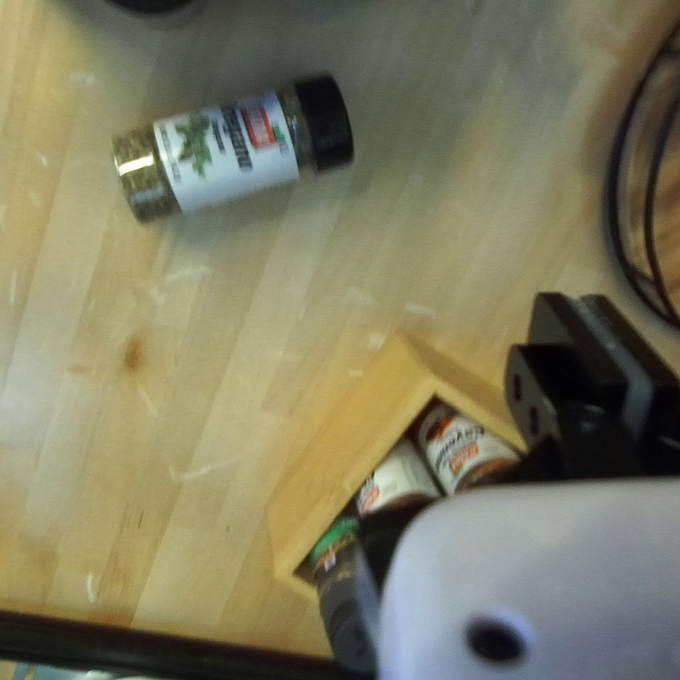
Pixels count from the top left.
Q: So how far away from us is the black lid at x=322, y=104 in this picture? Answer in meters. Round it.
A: ~0.31 m
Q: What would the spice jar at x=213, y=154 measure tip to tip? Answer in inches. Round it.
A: ~4 in
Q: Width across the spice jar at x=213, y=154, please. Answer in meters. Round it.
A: ~0.04 m
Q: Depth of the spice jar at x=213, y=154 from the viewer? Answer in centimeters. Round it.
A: ~30 cm
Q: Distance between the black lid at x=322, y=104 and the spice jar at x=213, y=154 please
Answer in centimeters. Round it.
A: ~6 cm
